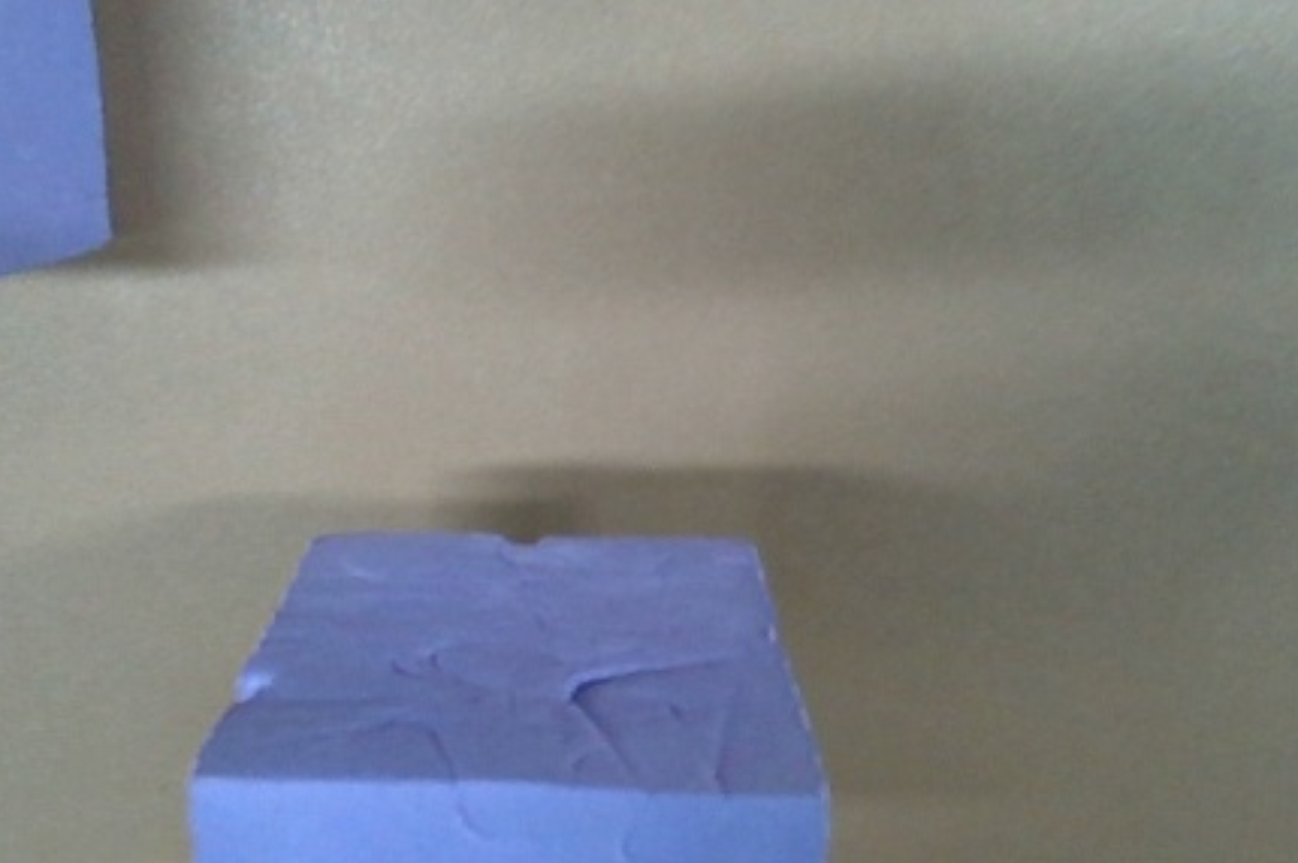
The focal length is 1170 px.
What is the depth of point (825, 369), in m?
0.20
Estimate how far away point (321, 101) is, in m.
0.19
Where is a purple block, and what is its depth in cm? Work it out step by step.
Position in the image: (511, 810)
Edge pixels: (197, 844), (825, 844)
Span in the image = 825 - 197 = 628 px
Physical span: about 6.0 cm
Depth = focal length * physical span / span in the image = 1170 * 6.0 / 628 = 11.2 cm
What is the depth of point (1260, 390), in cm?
20.2
